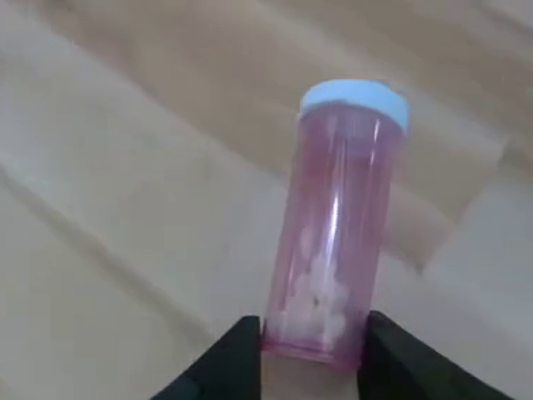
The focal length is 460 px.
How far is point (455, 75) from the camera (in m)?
0.125
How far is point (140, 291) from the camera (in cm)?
11.9
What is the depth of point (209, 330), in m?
0.115
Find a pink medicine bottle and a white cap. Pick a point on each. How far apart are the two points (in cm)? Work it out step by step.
Pink medicine bottle: pixel (354, 118), depth ≈ 10.4 cm
White cap: pixel (369, 93), depth ≈ 10.1 cm
Difference across the image ≈ 0.5 cm
Depth difference = 10.4 − 10.1 = 0.3 cm
Straight-line distance = √(difference across the image² + depth difference²) = √(0.5² + 0.3²) = 0.6 cm
